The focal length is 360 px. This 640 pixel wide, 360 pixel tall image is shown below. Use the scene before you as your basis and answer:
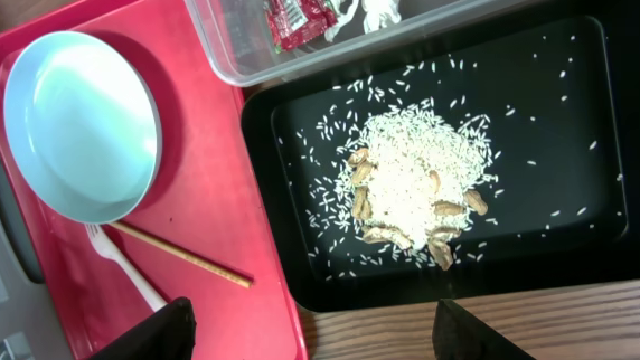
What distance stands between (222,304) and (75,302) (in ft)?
0.642

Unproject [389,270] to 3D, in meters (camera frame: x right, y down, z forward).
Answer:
(0.061, 0.079, 0.318)

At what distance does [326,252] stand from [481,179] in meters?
0.144

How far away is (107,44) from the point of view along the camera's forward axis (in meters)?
0.319

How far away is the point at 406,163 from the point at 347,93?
0.074 meters

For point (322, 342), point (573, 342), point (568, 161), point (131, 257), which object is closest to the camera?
point (568, 161)

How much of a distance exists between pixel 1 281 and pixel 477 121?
492 mm

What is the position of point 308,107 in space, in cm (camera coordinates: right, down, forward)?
(-1.0, -6.0, 30.5)

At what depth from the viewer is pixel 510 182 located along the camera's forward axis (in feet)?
0.915

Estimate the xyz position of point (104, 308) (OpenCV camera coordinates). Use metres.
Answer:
(-0.249, 0.148, 0.411)

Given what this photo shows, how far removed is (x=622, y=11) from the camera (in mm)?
226

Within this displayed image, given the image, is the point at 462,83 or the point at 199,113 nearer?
the point at 462,83

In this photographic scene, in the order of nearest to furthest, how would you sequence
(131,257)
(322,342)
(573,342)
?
(573,342) → (322,342) → (131,257)

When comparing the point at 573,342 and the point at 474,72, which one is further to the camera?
the point at 573,342

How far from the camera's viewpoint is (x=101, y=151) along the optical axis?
362 millimetres

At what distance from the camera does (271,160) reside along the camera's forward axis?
0.309 metres

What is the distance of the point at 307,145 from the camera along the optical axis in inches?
12.29

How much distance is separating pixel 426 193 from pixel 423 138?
44 mm

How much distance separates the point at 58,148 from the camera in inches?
14.57

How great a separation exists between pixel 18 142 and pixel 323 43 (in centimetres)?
33.2

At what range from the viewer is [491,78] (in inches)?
10.52

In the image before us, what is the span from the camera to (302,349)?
0.342 meters

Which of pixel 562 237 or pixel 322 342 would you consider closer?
pixel 562 237
